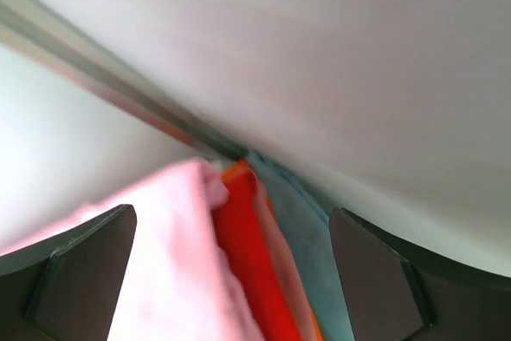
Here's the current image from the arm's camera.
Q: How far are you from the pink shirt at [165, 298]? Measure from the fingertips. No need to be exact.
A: It measures 6 in.
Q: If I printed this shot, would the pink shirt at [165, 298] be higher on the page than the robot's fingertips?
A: No.
